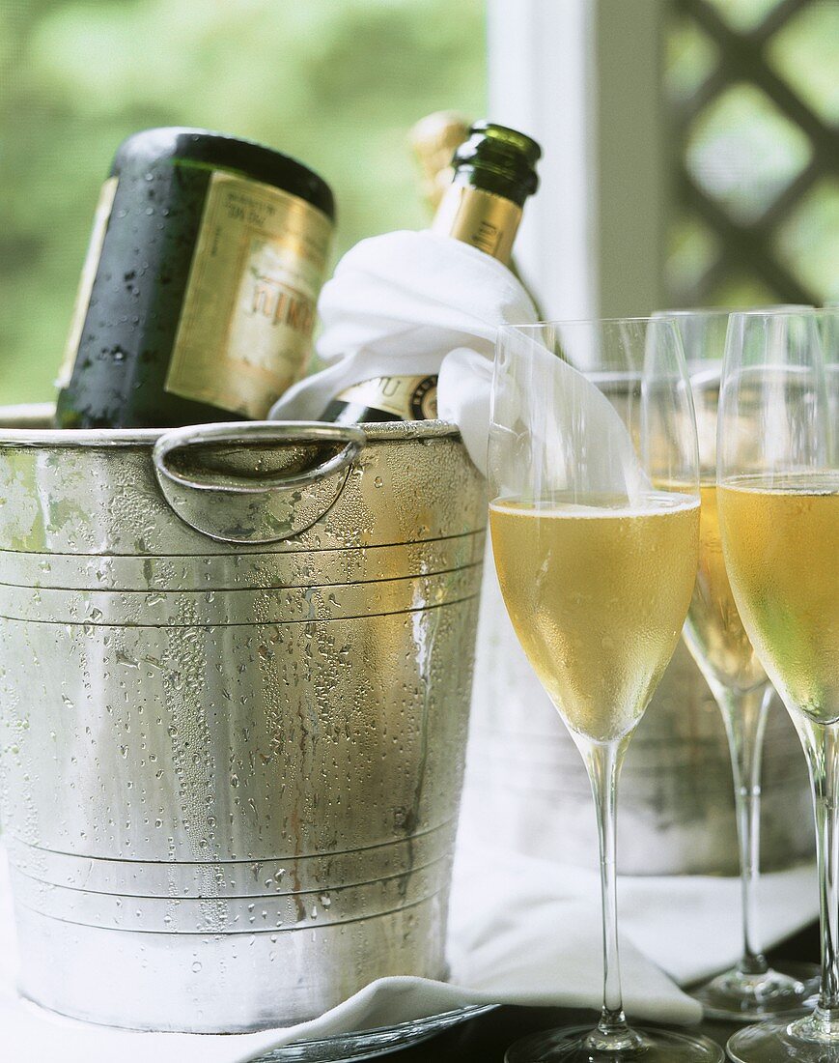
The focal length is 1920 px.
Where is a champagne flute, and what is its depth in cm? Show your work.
Pixel: (733, 703)
Edge pixels: (696, 310), (760, 1018)
Apparent size = sqrt((760 - 696)^2 + (1018 - 310)^2) = 711 px
Actual size ≈ 24.2 cm
Depth = focal length * actual size / apparent size = 1920 * 24.2 / 711 = 65.4 cm
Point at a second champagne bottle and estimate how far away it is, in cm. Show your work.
Pixel: (466, 221)
Edge pixels: (373, 421), (517, 131)
Apparent size = sqrt((517 - 373)^2 + (421 - 131)^2) = 324 px
Actual size ≈ 11.1 cm
Depth = focal length * actual size / apparent size = 1920 * 11.1 / 324 = 65.8 cm
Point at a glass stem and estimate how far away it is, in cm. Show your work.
Pixel: (605, 833)
Edge pixels: (603, 742), (614, 1046)
Apparent size = sqrt((614 - 603)^2 + (1046 - 742)^2) = 304 px
Actual size ≈ 9.3 cm
Depth = focal length * actual size / apparent size = 1920 * 9.3 / 304 = 58.7 cm
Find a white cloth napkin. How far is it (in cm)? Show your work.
Pixel: (458, 346)
Edge pixels: (330, 282), (646, 482)
Apparent size = sqrt((646 - 330)^2 + (482 - 282)^2) = 374 px
Actual size ≈ 12.4 cm
Depth = focal length * actual size / apparent size = 1920 * 12.4 / 374 = 63.7 cm
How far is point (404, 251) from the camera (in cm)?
64.1
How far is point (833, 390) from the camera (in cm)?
58.4
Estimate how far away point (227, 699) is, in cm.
58.4
